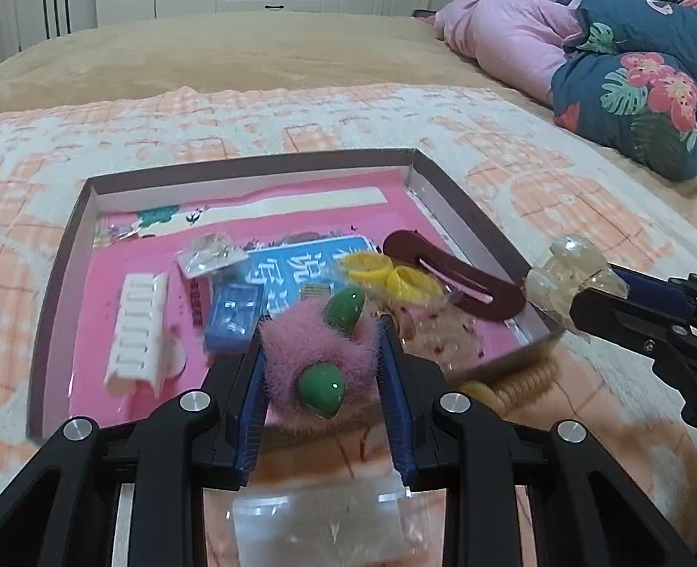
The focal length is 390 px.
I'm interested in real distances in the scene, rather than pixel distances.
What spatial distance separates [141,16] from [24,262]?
8.099ft

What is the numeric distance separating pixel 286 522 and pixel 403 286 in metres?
0.144

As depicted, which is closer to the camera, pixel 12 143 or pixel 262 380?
pixel 262 380

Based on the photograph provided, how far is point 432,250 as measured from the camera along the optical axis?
0.261 m

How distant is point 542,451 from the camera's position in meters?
0.071

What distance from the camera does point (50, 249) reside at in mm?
246

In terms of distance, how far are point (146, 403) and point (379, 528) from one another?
132 mm

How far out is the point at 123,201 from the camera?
0.284 metres

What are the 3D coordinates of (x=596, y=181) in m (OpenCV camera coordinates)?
(0.343, -0.127, 0.448)

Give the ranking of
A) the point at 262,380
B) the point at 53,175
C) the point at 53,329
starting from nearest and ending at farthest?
1. the point at 262,380
2. the point at 53,329
3. the point at 53,175

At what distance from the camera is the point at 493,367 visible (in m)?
0.196

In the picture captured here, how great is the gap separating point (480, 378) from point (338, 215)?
18.4 centimetres

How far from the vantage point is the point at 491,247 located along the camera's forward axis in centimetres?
28.2

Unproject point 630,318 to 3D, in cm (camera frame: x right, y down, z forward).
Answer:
(11.1, 1.8, 12.6)

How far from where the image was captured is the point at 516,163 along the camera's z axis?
0.443 m

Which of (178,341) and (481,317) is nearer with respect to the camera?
(178,341)

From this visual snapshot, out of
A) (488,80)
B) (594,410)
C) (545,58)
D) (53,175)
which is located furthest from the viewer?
(488,80)

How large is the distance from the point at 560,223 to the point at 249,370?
0.370 meters

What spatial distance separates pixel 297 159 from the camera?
0.323m

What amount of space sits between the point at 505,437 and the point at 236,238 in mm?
255

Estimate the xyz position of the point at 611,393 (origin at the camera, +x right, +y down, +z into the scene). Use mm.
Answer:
(178, 80, 217)

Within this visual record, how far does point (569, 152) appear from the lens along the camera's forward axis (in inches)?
19.87

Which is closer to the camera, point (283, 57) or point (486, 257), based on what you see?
point (486, 257)
